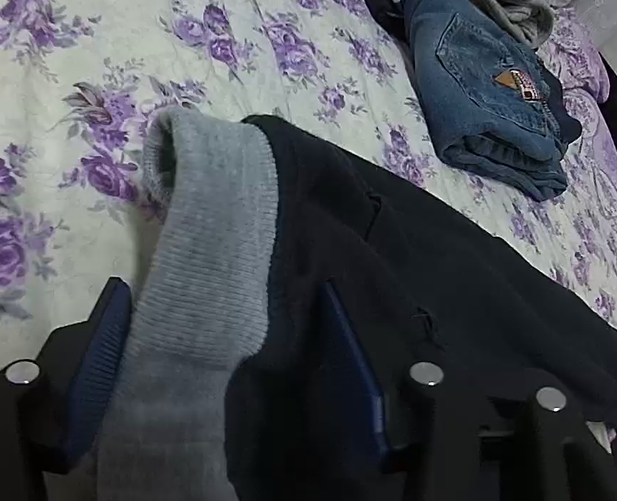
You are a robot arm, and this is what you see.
> Of the surface at column 529, row 478 and the surface at column 131, row 232, which one is farther from the camera? Tell me briefly.
The surface at column 131, row 232 lies farther out.
> Need depth of the surface at column 160, row 376 from the camera. Tell me briefly.
That's 10.0 cm.
> Compared with the surface at column 578, row 220, is the surface at column 76, row 105 farther from the camera? (Y/N)
N
